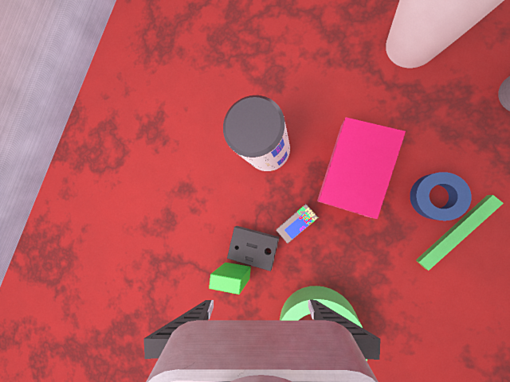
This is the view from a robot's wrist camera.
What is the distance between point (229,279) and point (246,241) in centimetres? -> roughly 6.3 centimeters
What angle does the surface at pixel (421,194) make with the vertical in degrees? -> roughly 90°
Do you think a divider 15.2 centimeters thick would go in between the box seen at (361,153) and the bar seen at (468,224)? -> nope
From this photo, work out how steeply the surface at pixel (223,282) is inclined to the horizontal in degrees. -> roughly 0°
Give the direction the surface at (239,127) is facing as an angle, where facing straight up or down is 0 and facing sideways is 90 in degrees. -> roughly 0°
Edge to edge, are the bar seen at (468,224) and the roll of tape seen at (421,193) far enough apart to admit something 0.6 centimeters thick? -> yep
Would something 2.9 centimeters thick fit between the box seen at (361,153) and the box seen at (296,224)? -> nope
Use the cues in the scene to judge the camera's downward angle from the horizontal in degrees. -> roughly 79°
